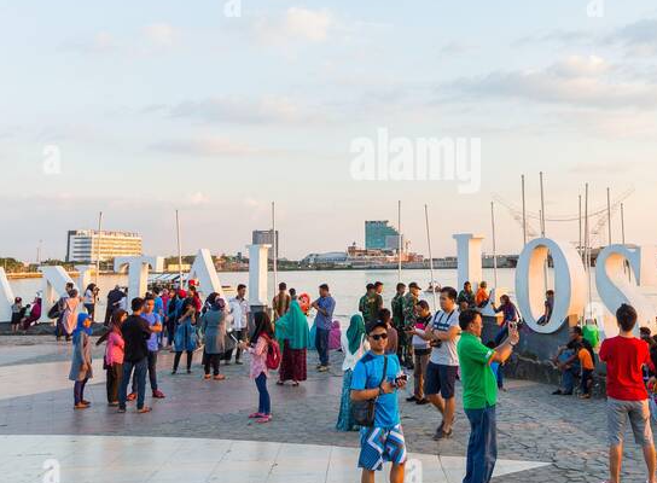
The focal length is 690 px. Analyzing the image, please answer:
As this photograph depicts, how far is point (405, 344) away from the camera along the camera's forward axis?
567 inches

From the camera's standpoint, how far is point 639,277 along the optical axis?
13311 mm

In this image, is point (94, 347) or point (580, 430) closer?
point (580, 430)

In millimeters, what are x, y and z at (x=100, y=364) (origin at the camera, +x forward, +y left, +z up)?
(18626, 5647, -3123)

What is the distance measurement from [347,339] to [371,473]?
324 inches

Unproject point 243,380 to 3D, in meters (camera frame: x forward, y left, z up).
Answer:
(14.84, 1.67, -2.91)

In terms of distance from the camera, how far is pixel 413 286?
13551 millimetres

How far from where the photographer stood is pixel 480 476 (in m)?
6.84

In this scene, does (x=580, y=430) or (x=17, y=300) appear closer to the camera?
(x=580, y=430)

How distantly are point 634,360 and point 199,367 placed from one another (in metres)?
12.0

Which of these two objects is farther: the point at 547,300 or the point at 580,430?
the point at 547,300

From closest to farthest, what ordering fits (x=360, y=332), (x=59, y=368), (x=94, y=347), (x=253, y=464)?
(x=253, y=464) → (x=360, y=332) → (x=59, y=368) → (x=94, y=347)

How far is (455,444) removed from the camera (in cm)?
911

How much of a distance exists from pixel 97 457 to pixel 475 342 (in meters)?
5.12

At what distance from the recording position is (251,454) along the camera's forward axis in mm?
8882

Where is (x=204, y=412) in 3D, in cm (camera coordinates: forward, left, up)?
(1163, 192, -277)

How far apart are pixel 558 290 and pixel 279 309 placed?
5783 millimetres

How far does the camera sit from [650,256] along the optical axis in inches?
522

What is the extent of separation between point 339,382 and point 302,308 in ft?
5.55

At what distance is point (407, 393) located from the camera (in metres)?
13.2

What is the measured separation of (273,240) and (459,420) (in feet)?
87.2

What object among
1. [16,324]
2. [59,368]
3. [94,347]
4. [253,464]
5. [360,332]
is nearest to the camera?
[253,464]

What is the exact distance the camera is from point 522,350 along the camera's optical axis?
15062 mm
